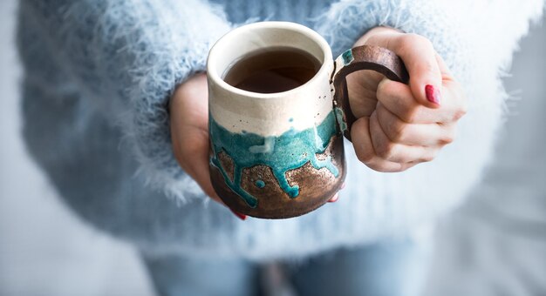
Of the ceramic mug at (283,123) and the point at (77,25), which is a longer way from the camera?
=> the point at (77,25)
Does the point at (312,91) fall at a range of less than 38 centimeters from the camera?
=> no
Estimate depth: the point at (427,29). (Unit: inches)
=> 25.5 inches
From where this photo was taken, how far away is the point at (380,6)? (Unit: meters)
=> 0.654 meters
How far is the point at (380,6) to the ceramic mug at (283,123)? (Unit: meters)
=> 0.144 meters
